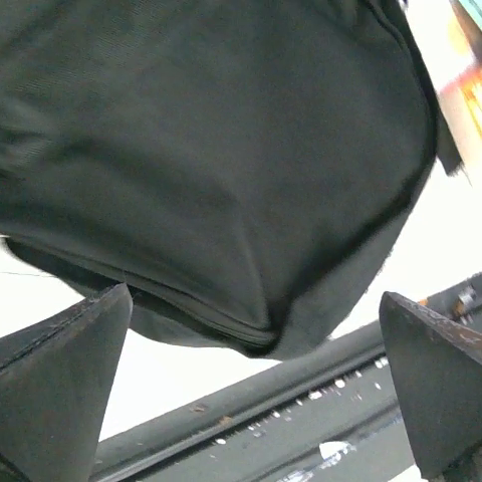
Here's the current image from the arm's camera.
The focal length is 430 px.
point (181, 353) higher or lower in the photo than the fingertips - Lower.
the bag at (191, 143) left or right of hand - Left.
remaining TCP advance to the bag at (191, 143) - 0.139 meters.
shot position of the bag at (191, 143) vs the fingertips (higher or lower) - Higher.
